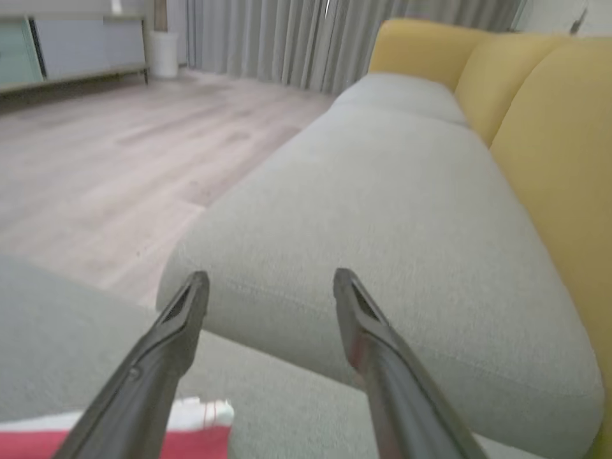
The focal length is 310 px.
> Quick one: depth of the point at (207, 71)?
~3409 millimeters
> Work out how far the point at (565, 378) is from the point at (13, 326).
~541 millimeters
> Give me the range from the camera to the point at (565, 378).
~348 millimeters
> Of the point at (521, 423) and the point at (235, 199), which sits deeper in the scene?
the point at (235, 199)
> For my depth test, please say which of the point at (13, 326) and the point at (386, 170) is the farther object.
the point at (386, 170)
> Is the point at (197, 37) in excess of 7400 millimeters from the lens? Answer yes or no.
no
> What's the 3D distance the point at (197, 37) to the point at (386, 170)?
~3460 millimeters
